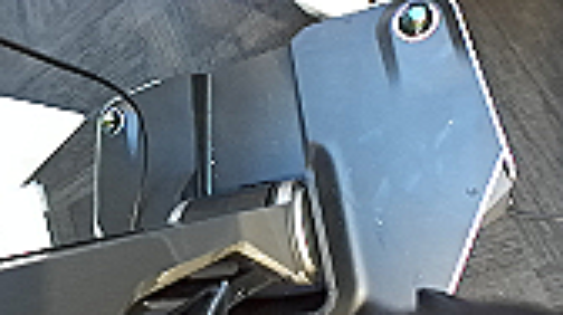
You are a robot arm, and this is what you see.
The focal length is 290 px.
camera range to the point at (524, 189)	539 millimeters
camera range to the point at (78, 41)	1001 millimeters
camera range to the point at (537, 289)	508 millimeters
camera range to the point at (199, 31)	834 millimeters
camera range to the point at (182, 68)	849 millimeters
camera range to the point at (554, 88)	559 millimeters
